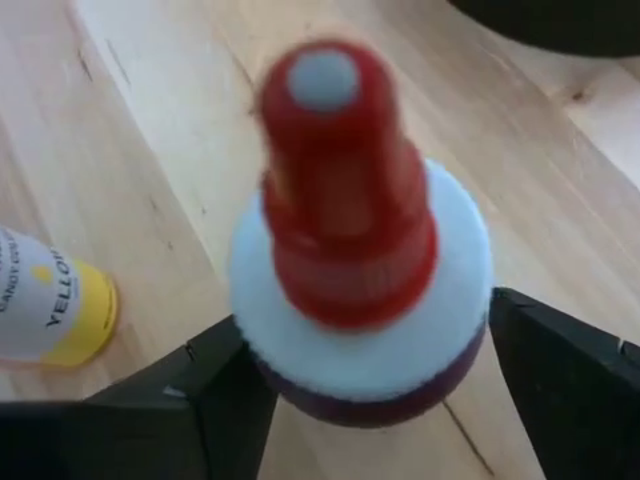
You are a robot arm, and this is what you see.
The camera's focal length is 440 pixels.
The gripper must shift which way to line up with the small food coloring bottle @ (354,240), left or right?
left
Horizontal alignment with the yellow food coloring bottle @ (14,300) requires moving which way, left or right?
left
